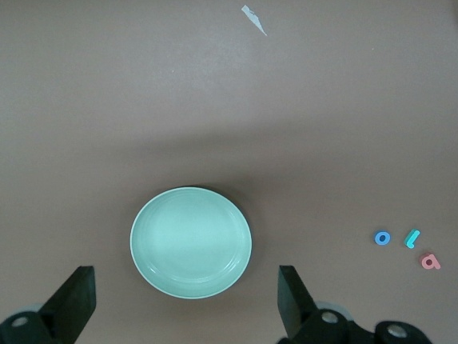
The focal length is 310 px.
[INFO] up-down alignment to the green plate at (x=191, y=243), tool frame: Down 12 cm.
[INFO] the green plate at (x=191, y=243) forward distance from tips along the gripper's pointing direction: 35 cm.
